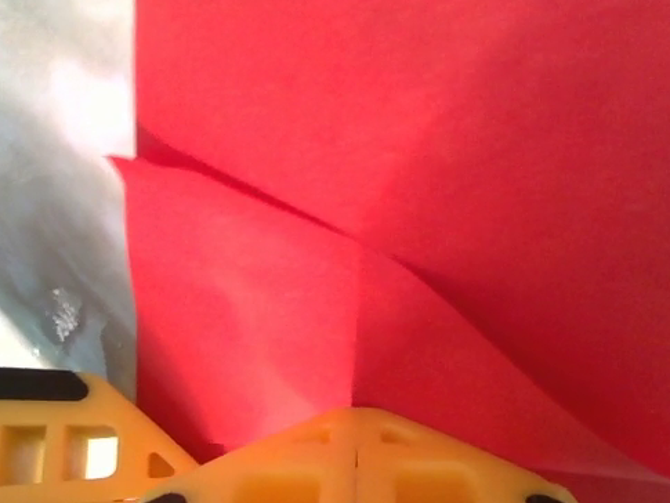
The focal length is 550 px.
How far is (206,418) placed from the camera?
12.0cm

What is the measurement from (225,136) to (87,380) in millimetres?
66

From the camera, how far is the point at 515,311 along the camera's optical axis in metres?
0.07

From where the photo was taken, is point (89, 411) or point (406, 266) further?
point (89, 411)

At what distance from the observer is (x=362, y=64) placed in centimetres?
6.5

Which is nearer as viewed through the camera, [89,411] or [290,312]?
[290,312]

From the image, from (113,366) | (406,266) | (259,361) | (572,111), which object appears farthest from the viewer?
(113,366)

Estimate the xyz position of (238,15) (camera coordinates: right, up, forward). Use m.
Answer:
(-0.013, 0.032, 0.073)

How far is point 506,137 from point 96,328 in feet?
0.37

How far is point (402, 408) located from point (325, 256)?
27 mm

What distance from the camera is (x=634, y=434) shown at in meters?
0.07

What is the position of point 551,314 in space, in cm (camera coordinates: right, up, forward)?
(2.6, -0.8, 6.5)

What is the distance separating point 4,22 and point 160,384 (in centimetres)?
8.0

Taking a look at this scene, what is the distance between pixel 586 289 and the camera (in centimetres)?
6.2

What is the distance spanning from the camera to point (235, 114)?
80 mm

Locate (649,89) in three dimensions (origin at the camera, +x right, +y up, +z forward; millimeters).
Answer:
(30, 16, 50)

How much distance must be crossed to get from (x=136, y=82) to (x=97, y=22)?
0.01 meters

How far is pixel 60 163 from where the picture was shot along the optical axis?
113mm

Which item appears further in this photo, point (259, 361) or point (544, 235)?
point (259, 361)

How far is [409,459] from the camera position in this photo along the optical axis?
72 millimetres

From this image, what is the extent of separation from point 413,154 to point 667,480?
2.02 inches

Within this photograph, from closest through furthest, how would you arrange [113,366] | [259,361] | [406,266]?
[406,266], [259,361], [113,366]

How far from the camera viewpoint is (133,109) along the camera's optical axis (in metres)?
0.09
